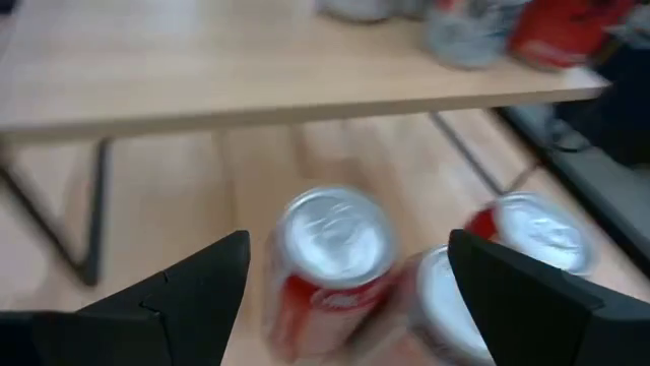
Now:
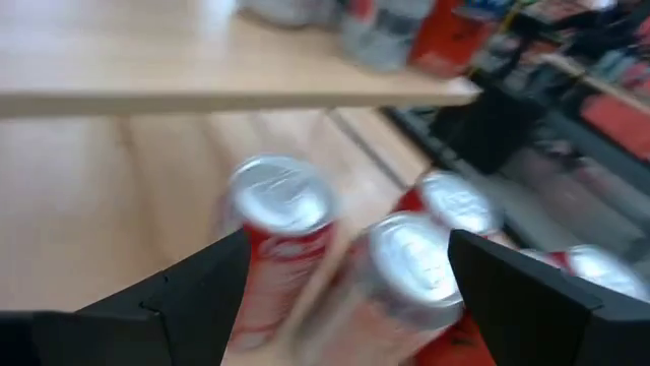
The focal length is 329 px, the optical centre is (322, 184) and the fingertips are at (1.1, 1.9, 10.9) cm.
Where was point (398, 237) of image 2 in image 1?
[447, 274]
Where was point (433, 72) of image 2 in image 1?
[542, 62]
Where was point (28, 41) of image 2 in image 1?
[144, 63]
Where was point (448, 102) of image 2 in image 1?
[563, 97]
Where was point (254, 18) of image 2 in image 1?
[333, 14]
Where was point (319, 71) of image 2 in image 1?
[398, 73]
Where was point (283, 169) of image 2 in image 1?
[342, 202]
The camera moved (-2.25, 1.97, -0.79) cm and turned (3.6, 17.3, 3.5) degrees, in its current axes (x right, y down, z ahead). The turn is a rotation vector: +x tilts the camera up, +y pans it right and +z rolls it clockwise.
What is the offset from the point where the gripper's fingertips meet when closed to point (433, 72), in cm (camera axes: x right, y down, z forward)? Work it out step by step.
In image 1: (542, 62)
Lens distortion: small
Corrected for the turn = (542, 62) rotated by (-3.6, -17.3, -3.5) degrees = (411, 91)
Disparity in x = 411 - 433 = -22 px
Pixels from centre = 411 - 322 = 89 px
Depth = (focal length * move right - pixels from centre * move ahead) / disparity = (329 * (-2.25) - 89 * (-0.79)) / (-22) = (-740.25 - (-70.31)) / (-22) = -669.94 / (-22) = 30.5 cm
Right of the camera = (x - centre x) * depth / focal length = (433 - 322) * 30.5 / 329 = 10.3 cm
Down from the camera = (y - centre y) * depth / focal length = (72 - 184) * 30.5 / 329 = -10.4 cm
From the fingertips = (right, down, depth) - fingertips = (10.3, -10.4, 30.5) - (1.1, 1.9, 10.9) = (9.2, -12.3, 19.6) cm
Would closing now pinch that exact spot? no
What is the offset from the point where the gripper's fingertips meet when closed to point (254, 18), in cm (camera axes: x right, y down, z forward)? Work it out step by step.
In image 1: (333, 14)
Lens distortion: small
Corrected for the turn = (333, 14) rotated by (-3.6, -17.3, -3.5) degrees = (223, 36)
Disparity in x = 223 - 254 = -31 px
Pixels from centre = 223 - 322 = -99 px
Depth = (focal length * move right - pixels from centre * move ahead) / disparity = (329 * (-2.25) - (-99) * (-0.79)) / (-31) = (-740.25 - 78.21) / (-31) = -818.46 / (-31) = 26.4 cm
Right of the camera = (x - centre x) * depth / focal length = (254 - 322) * 26.4 / 329 = -5.5 cm
Down from the camera = (y - centre y) * depth / focal length = (18 - 184) * 26.4 / 329 = -13.3 cm
From the fingertips = (right, down, depth) - fingertips = (-5.5, -13.3, 26.4) - (1.1, 1.9, 10.9) = (-6.6, -15.2, 15.5) cm
Would closing now pinch that exact spot? no
